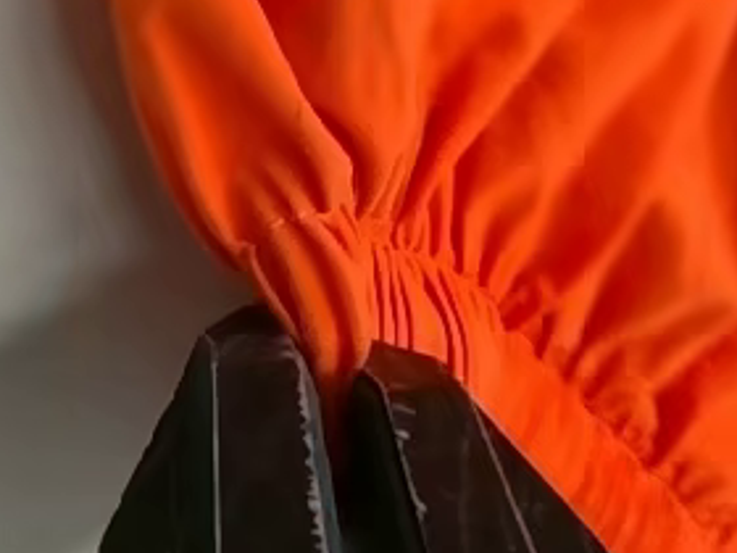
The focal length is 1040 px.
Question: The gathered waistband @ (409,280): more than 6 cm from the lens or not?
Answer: yes

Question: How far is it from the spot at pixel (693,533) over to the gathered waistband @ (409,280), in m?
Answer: About 0.062 m apart.

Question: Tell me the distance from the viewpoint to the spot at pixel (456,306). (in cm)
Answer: Looks like 10.9 cm.

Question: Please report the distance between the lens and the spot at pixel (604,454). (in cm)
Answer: The depth is 12.8 cm.

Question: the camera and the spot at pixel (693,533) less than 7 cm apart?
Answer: no

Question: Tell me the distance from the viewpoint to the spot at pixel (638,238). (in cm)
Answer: Roughly 12.2 cm from the viewpoint.

